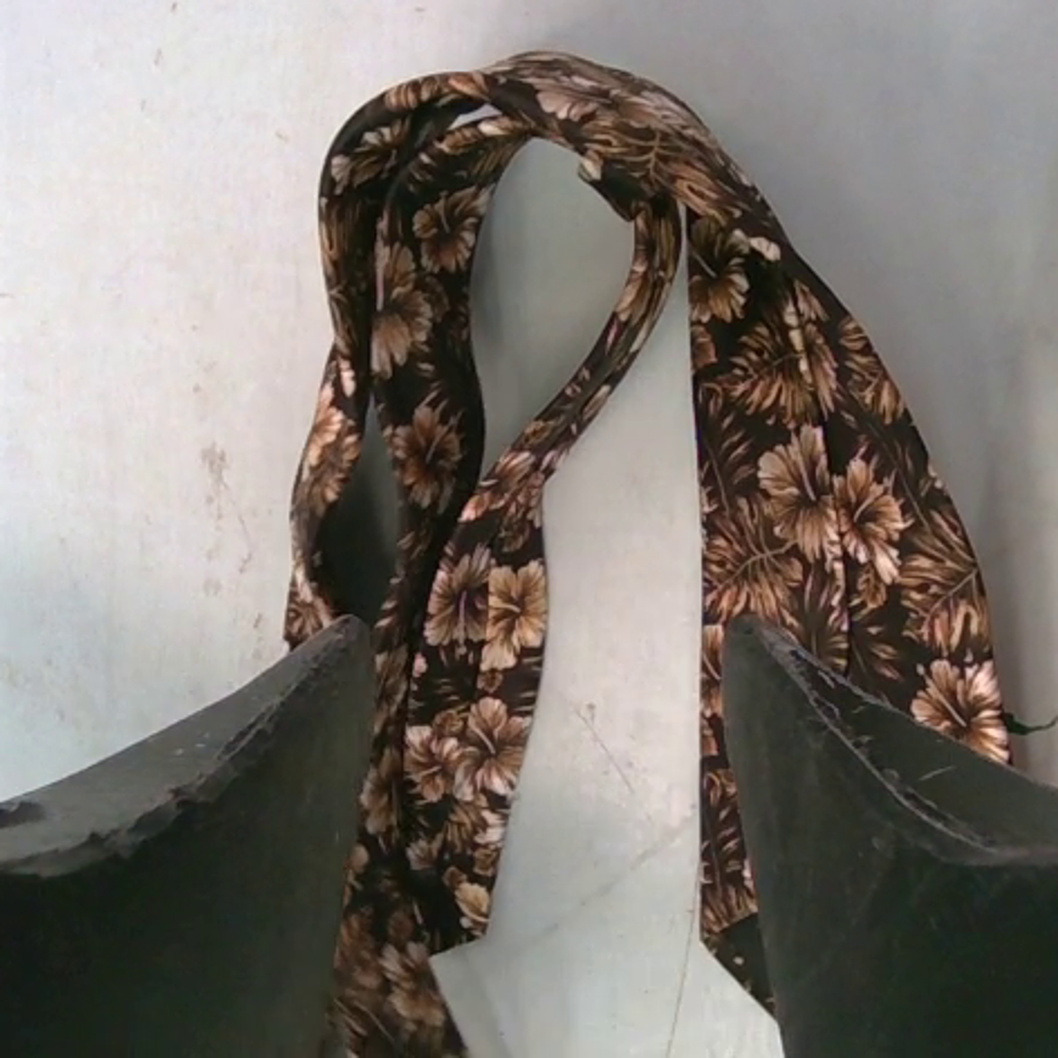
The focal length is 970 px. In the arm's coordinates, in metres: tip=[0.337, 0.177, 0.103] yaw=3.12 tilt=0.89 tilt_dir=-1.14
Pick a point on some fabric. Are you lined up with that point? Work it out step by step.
Fabric: at (839, 554)
Where the gripper would land, going straight down: (728, 559)
Gap right in the image ≈ 0.027 m
Gap up in the image ≈ 0.004 m
Image right, in the arm's axes = (cos(yaw), sin(yaw)) = (cos(3.12), sin(3.12)) = (-1.000, 0.022)
Image up, in the arm's axes = (-sin(yaw), cos(yaw)) = (-0.022, -1.000)
Move = gap right * image right + gap up * image up = 0.027 * (-1.000, 0.022) + 0.004 * (-0.022, -1.000) = (-0.027, -0.003) m
New position = tip + move = (0.337, 0.177) + (-0.027, -0.003) = (0.310, 0.174) m
Length of the move = sqrt((-0.027)^2 + (-0.003)^2) = 0.027 m
Lined up (within 0.02 m)? 0.027 >= 0.02, so no
